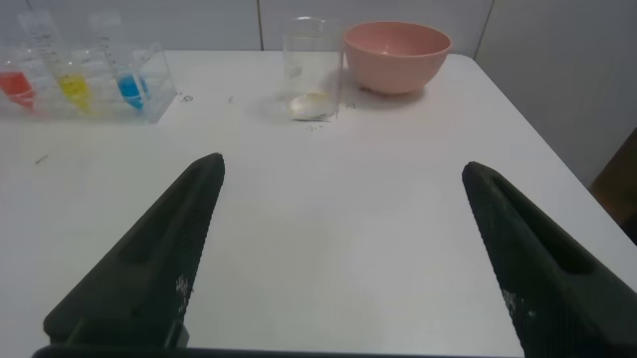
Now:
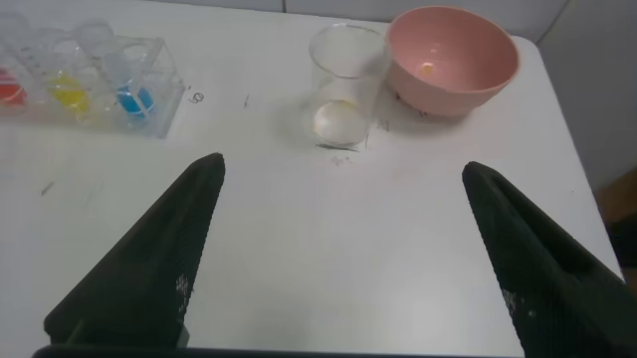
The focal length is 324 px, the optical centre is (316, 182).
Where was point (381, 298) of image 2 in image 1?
[361, 215]
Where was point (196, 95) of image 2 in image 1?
[186, 97]
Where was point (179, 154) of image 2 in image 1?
[169, 132]
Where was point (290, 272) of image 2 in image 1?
[270, 202]
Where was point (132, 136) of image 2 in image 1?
[127, 123]
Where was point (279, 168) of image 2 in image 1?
[259, 135]
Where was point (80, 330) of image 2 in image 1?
on the gripper
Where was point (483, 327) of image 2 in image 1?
[463, 230]
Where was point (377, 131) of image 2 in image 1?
[346, 109]
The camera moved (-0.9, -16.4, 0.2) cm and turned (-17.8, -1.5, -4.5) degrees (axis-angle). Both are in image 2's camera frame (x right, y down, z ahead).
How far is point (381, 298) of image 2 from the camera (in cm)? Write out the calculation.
In image 1: (361, 215)
Lens distortion: small
Without the rotation = (361, 215) rotated by (17.8, 1.5, 4.5) degrees = (372, 117)
Shift in y = 117 - 298 = -181 px
Pixels from centre = 117 - 182 = -65 px
Depth = (focal length * move down - pixels from centre * move ahead) / shift = (324 * (-16.4) - (-65) * 0.2) / (-181) = (-5313.6 - (-13)) / (-181) = -5300.6 / (-181) = 29.3 cm
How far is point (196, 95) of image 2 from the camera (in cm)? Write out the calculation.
In image 1: (186, 97)
Lens distortion: small
Without the rotation = (186, 97) rotated by (17.8, 1.5, 4.5) degrees = (189, -34)
Shift in y = -34 - 95 = -129 px
Pixels from centre = -34 - 182 = -216 px
Depth = (focal length * move down - pixels from centre * move ahead) / shift = (324 * (-16.4) - (-216) * 0.2) / (-129) = (-5313.6 - (-43.2)) / (-129) = -5270.4 / (-129) = 40.9 cm
